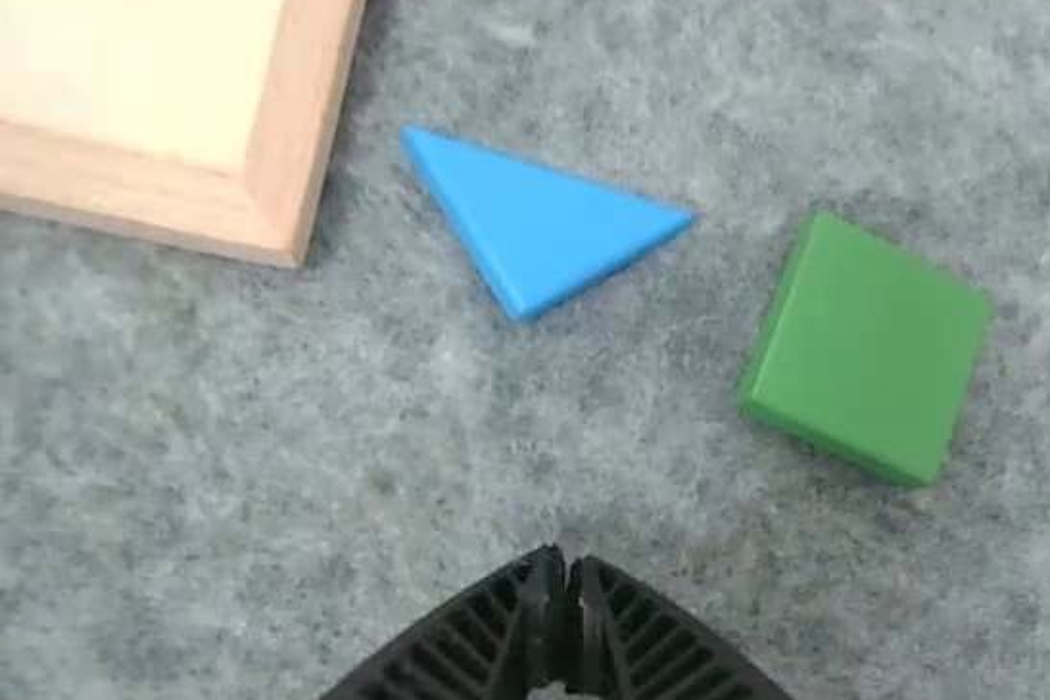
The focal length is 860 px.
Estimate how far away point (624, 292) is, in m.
0.146
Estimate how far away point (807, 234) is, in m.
0.144
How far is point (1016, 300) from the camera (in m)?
0.161
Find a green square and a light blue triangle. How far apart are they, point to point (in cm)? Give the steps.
Green square: pixel (866, 348), depth: about 14.3 cm
Light blue triangle: pixel (536, 229), depth: about 13.5 cm
Difference across the image: about 5.7 cm
Depth difference = 14.3 - 13.5 = 0.8 cm
Distance = sqrt(difference across the image^2 + depth difference^2) = sqrt(5.7^2 + 0.8^2) = 5.8 cm
